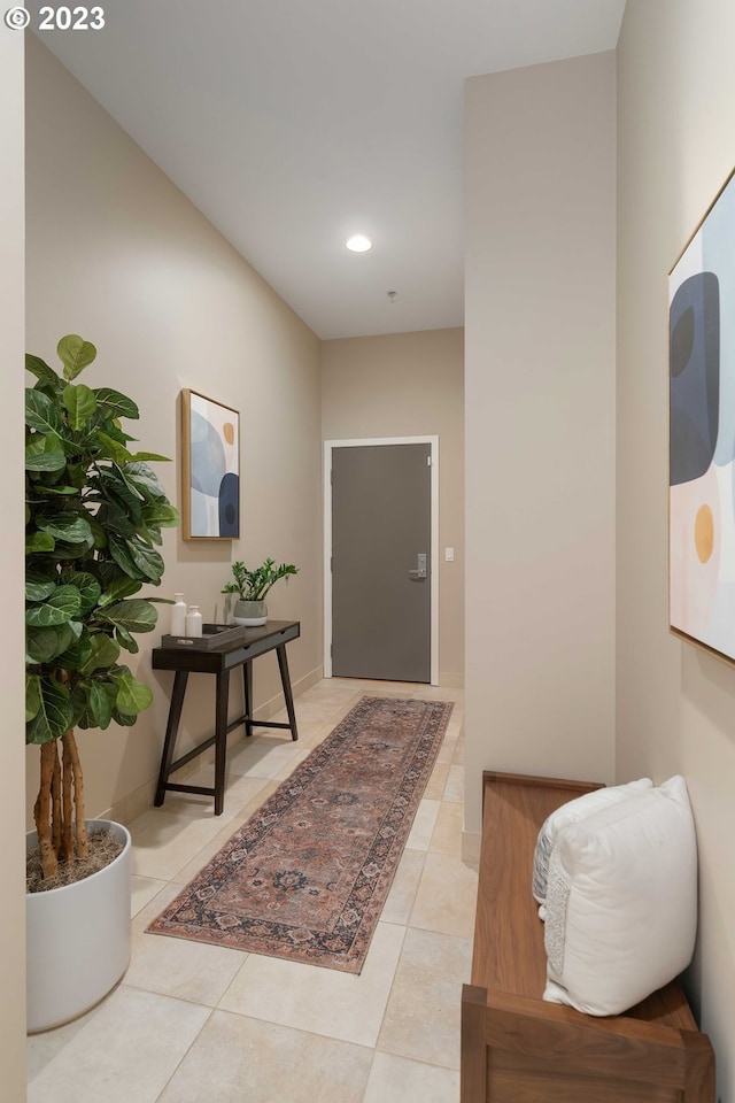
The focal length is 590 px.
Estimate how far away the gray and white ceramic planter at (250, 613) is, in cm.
335.5
